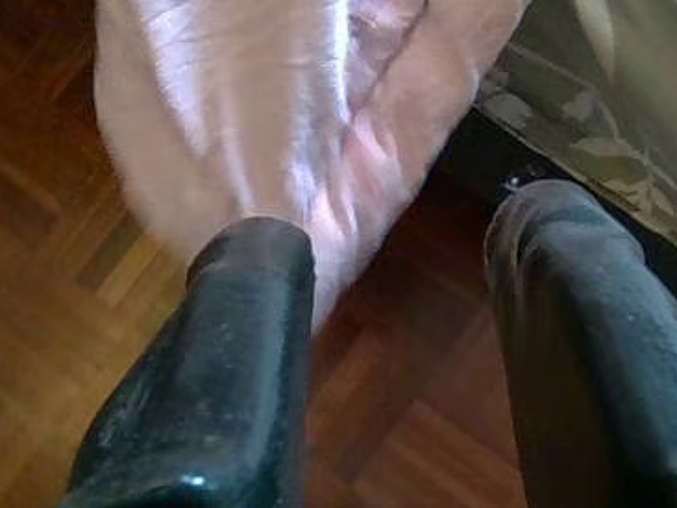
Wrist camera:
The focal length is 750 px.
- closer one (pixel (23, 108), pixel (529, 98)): Pixel (529, 98).
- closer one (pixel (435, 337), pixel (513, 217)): Pixel (513, 217).
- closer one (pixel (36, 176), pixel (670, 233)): Pixel (670, 233).
